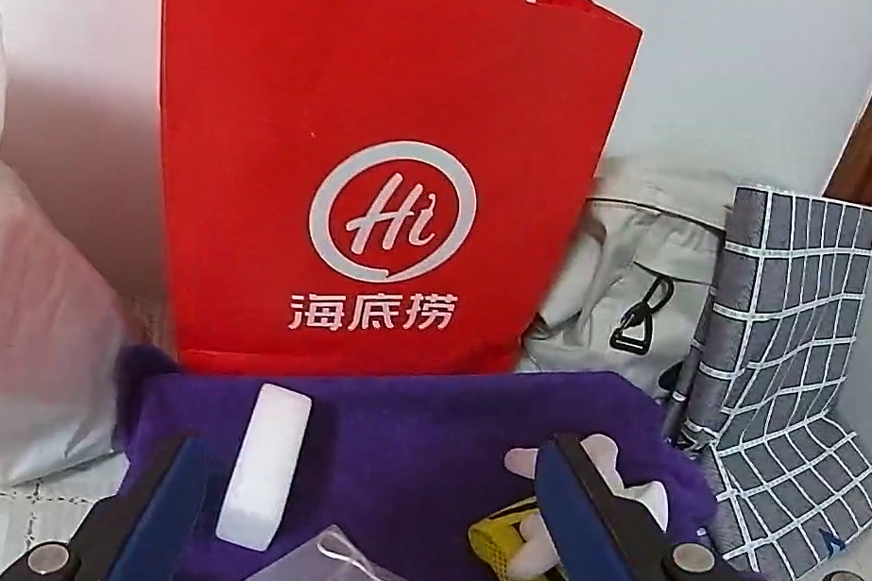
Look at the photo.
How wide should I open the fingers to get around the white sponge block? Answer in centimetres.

3.0 cm

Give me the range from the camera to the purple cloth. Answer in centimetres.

35.3 cm

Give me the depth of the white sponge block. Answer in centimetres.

27.8 cm

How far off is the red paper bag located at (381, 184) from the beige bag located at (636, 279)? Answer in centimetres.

21.8 cm

